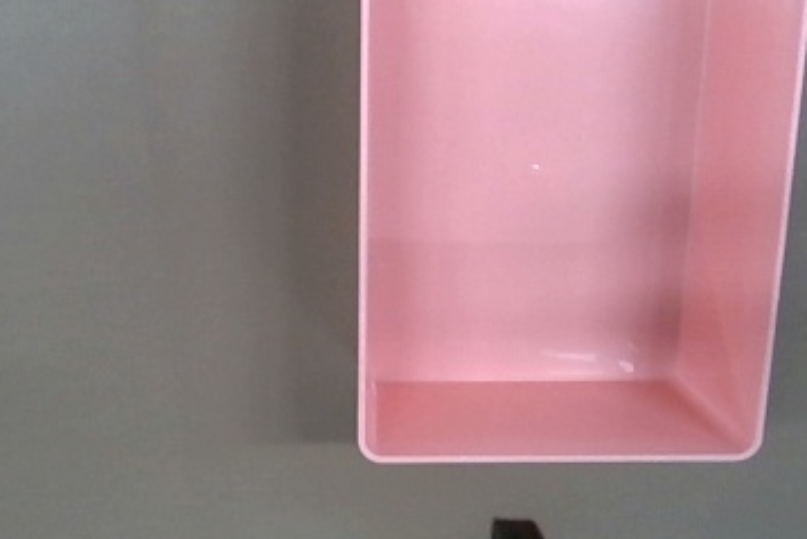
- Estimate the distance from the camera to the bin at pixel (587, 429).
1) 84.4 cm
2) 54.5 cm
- 2
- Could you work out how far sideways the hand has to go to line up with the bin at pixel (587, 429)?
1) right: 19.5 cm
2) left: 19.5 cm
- 1
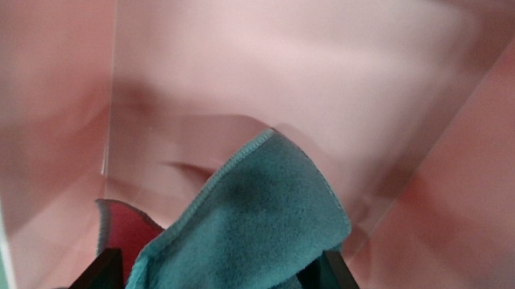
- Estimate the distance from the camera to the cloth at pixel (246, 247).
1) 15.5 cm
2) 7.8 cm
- 1
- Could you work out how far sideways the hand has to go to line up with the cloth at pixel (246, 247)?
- right: 1.0 cm
